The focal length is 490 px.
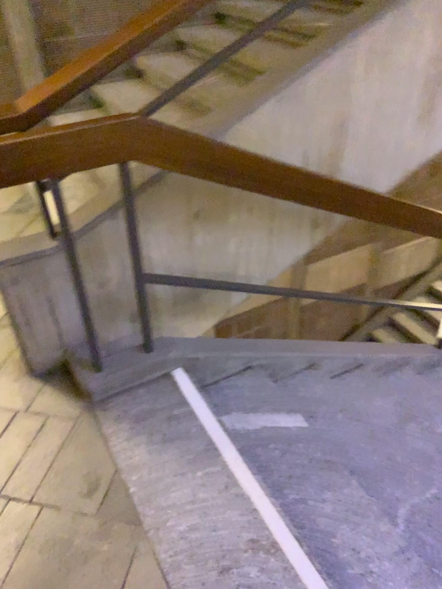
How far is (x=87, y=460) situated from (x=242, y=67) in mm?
2335

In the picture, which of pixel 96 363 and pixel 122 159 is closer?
pixel 122 159

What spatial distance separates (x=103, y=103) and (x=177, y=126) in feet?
6.20

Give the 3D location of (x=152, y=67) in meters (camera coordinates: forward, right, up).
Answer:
(3.25, -0.45, 1.46)

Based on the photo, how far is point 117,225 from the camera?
167cm

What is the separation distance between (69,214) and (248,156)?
2.15 feet

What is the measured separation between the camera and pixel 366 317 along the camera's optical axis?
8.19ft

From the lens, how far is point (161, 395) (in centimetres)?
176

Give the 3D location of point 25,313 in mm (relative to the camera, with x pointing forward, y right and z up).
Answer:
(1680, -664, -84)

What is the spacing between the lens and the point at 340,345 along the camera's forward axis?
2.45m

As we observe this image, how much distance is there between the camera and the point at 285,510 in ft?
5.09

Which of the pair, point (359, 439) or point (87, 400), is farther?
point (359, 439)

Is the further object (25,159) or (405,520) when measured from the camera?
(405,520)

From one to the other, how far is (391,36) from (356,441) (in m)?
1.55

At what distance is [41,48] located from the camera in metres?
3.36

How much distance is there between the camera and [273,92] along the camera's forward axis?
173 cm

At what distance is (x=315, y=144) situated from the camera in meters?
1.90

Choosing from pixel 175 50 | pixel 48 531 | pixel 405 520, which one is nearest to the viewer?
pixel 48 531

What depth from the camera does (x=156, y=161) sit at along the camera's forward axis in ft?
4.64

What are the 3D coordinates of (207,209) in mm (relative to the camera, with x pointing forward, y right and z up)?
(1824, -48, 292)

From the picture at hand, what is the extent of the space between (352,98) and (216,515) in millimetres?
1529

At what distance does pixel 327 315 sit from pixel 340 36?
120 cm

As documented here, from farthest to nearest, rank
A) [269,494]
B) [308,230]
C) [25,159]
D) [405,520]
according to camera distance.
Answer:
[308,230] > [405,520] > [269,494] > [25,159]
